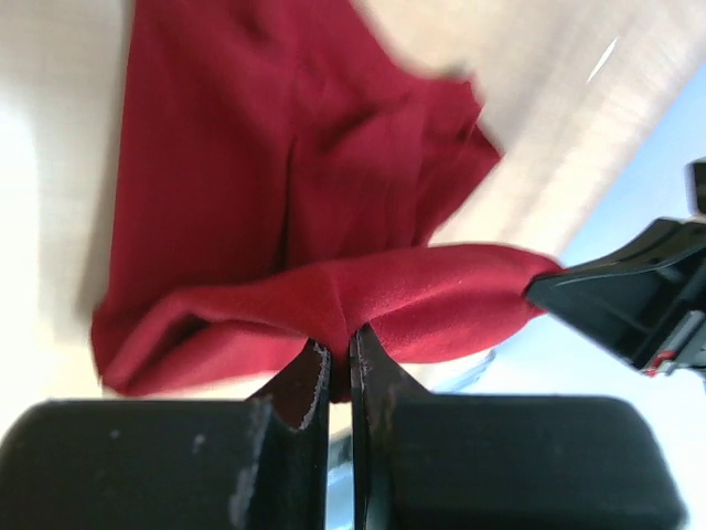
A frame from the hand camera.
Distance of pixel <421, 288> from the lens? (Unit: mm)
180 mm
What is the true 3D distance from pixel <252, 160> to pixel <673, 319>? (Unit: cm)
26.7 cm
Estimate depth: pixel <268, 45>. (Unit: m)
0.183 m
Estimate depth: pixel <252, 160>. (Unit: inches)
8.2 in
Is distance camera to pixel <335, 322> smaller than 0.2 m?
yes
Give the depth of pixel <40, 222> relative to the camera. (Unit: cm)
17.6 cm
